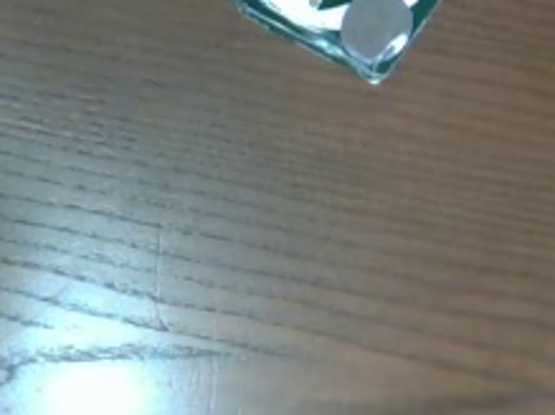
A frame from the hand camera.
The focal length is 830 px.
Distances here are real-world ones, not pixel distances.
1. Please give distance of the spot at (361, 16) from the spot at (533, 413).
6.5 inches
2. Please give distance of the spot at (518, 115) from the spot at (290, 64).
2.8 inches
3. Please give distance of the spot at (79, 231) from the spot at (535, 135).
5.4 inches
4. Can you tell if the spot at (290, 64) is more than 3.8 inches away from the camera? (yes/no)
yes
